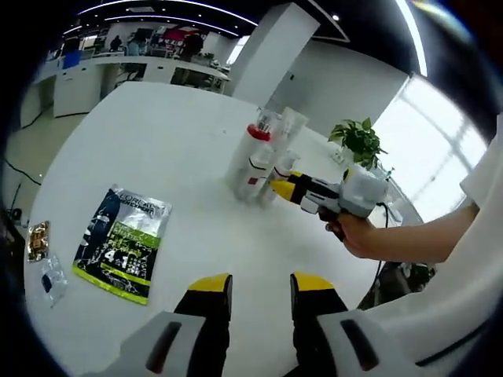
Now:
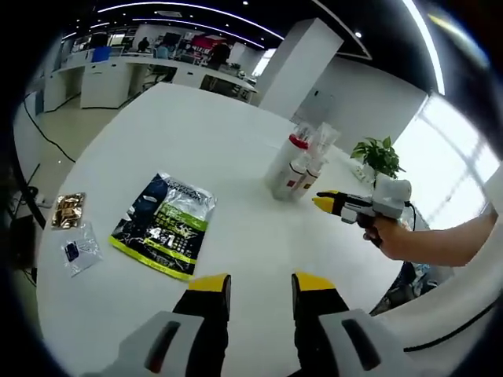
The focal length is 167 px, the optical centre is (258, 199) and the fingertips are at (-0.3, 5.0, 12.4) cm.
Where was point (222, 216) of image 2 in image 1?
[177, 227]
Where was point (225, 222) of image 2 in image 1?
[180, 233]
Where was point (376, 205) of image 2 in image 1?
[343, 201]
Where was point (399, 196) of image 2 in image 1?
[372, 197]
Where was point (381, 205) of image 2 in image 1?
[350, 202]
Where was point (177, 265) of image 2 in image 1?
[132, 287]
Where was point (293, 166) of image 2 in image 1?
[253, 162]
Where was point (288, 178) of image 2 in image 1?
[248, 175]
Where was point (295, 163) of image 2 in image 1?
[255, 158]
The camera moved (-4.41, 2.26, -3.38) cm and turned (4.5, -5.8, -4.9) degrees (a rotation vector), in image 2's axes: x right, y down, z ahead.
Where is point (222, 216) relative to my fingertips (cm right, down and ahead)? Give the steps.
Match in image 1: (177, 227)
Lens distortion: too large to triangulate
Estimated depth: about 26.1 cm
Right of the camera: about -5.7 cm
Down from the camera: about 2.8 cm
Offset = (right, down, depth) - fingertips = (-5.7, 2.8, 26.1) - (-0.3, 5.0, 12.4) = (-5.4, -2.2, 13.7) cm
Between the fingers? no
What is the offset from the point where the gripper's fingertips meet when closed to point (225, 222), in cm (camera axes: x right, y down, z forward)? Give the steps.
Match in image 1: (180, 233)
Lens distortion: too large to triangulate
Estimated depth: about 25.5 cm
Right of the camera: about -5.3 cm
Down from the camera: about 3.7 cm
Offset = (right, down, depth) - fingertips = (-5.3, 3.7, 25.5) - (-0.3, 5.0, 12.4) = (-5.0, -1.3, 13.1) cm
Between the fingers? no
